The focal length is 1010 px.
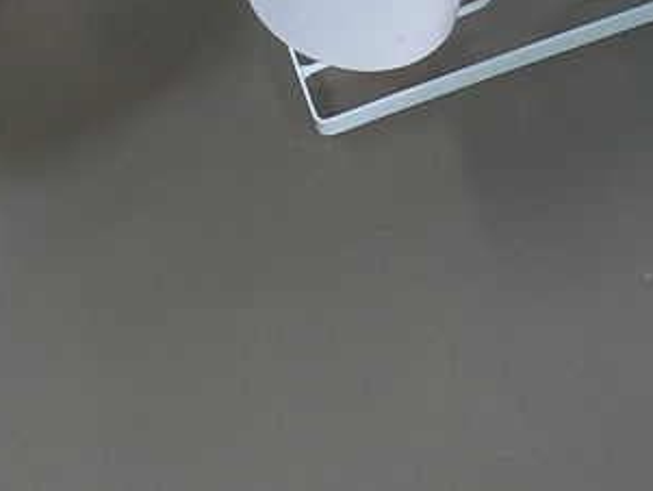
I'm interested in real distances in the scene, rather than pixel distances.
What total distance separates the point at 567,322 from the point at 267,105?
156 mm

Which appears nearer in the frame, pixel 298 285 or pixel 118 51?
pixel 298 285

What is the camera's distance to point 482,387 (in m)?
0.394

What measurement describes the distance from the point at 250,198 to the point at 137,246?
5.2 cm

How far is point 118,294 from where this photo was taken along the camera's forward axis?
0.423 metres

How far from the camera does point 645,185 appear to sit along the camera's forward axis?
40.9 cm

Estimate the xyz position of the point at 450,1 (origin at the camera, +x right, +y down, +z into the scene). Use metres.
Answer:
(0.041, -0.080, 0.337)

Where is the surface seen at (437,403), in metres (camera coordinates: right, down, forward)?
(0.044, 0.062, 0.394)

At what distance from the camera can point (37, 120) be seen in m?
0.450

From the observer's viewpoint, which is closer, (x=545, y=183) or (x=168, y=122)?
(x=545, y=183)

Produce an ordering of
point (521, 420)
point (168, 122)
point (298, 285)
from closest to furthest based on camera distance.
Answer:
point (521, 420) → point (298, 285) → point (168, 122)

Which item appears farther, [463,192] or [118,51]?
[118,51]

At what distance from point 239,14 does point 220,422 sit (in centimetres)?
18.0

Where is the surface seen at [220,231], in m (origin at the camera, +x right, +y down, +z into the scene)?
(-0.045, -0.006, 0.425)

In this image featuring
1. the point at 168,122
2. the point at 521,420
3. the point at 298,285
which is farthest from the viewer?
the point at 168,122

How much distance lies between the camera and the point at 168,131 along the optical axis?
1.447 ft

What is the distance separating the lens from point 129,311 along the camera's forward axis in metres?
0.420

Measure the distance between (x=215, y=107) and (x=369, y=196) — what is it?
7.9 cm

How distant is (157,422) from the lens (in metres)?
0.405

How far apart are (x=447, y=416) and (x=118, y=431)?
13.3cm

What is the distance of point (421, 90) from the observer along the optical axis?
16.63 inches

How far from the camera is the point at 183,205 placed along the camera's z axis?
0.430 m

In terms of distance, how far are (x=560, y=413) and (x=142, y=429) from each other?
16.7 cm
